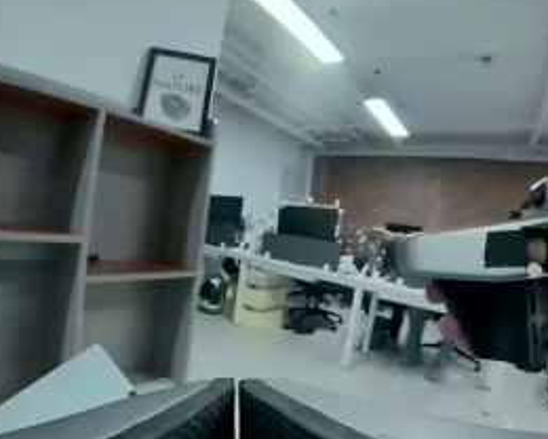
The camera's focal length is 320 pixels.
i need the depth for the spot at (x=53, y=393)
Roughly is fine. Answer in a sentence.
From where the picture was taken, the spot at (x=53, y=393) is about 0.3 m away.

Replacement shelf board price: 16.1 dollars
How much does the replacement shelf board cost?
The replacement shelf board costs 16.1 dollars.

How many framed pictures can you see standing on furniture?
There is one framed picture.

How far is the surface at (x=199, y=224) from where the picture was taken? Roughly is fine. Answer in a sentence.
Along the camera's viewing axis, the surface at (x=199, y=224) is 0.7 m out.

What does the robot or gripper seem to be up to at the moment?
It isn't clear, but the gripper looks empty and is facing a shelving unit, perhaps about to pick up or place something there.

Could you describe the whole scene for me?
This is a tilted view of an office-like room, with a grey shelving unit with reddish shelf surfaces on the left and a framed print on top of it. Farther back are long white desks with dark monitors, an office chair and a brick-coloured wall, lit by bright ceiling lights. Part of a pale and black machine shows on the right, and dark gripper fingers are at the bottom edge.

